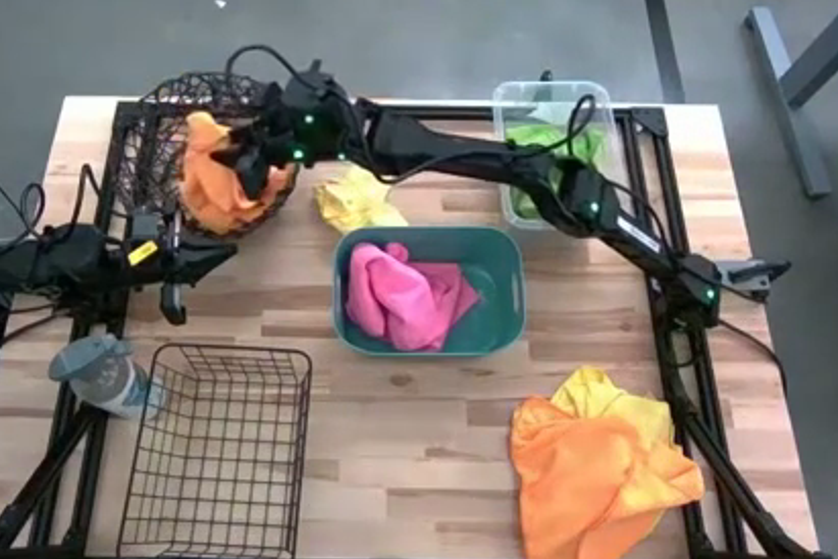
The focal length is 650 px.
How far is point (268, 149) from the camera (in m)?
0.859
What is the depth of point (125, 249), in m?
0.865
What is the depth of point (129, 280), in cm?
86.1
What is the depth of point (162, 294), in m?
0.821
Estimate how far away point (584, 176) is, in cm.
80.4
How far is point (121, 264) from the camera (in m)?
0.855
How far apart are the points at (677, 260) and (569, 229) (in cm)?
20.2
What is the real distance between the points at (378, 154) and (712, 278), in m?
0.517
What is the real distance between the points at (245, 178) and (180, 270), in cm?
15.7
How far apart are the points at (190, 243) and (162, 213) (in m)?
0.066
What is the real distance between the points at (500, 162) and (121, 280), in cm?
51.4
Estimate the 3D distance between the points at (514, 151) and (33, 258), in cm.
64.1
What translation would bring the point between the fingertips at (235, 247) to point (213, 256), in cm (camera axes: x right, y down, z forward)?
-2.7, 1.0, -1.7
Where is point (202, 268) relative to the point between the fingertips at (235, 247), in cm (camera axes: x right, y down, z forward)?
-4.4, 2.8, -0.4
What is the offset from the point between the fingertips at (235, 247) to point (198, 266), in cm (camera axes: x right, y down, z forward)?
-4.9, 2.5, -0.6
